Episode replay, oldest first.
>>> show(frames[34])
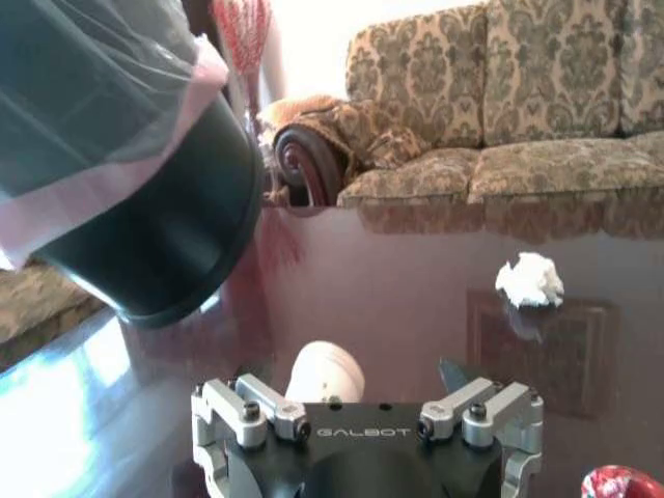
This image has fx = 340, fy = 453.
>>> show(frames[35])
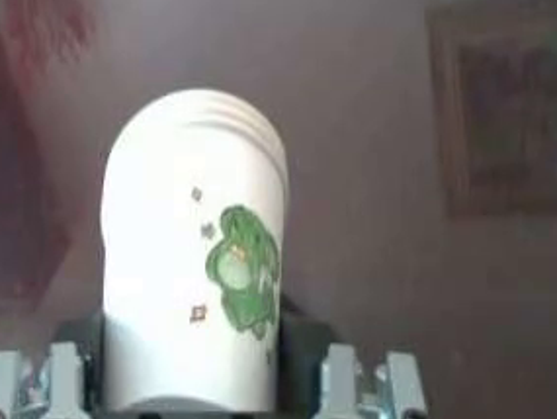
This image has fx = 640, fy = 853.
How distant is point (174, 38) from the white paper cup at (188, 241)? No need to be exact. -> 33 cm.
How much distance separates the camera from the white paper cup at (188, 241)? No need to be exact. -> 21 cm.
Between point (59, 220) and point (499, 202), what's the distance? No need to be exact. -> 25 cm.
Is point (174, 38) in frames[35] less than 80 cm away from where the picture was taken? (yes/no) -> Yes.
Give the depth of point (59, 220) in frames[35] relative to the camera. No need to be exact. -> 38 cm.
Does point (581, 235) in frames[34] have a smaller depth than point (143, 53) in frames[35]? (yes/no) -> No.
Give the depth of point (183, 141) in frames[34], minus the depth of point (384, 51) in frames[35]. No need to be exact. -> -13 cm.
